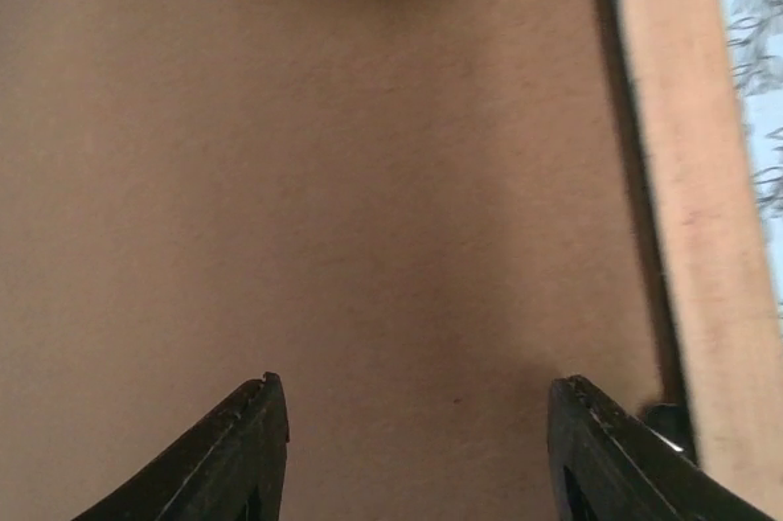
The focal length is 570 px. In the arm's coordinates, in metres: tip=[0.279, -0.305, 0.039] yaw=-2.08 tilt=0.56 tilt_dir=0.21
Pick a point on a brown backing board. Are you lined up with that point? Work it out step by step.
Brown backing board: at (688, 111)
Where the gripper would land: (455, 371)
Error right in the image ≈ 0.042 m
Error up in the image ≈ 0.048 m
Image right, in the arm's axes = (cos(yaw), sin(yaw)) = (cos(-2.08), sin(-2.08)) = (-0.487, -0.873)
Image up, in the arm's axes = (-sin(yaw), cos(yaw)) = (0.873, -0.487)
Move = error right × image right + error up × image up = 0.042 × (-0.487, -0.873) + 0.048 × (0.873, -0.487) = (0.021, -0.060) m
Goal = tip + move = (0.279, -0.305) + (0.021, -0.060) = (0.300, -0.365) m
Distance to move = √(0.021² + (-0.060)²) = 0.064 m
Lined up (within 0.02 m)? 0.064 ≥ 0.02, so no
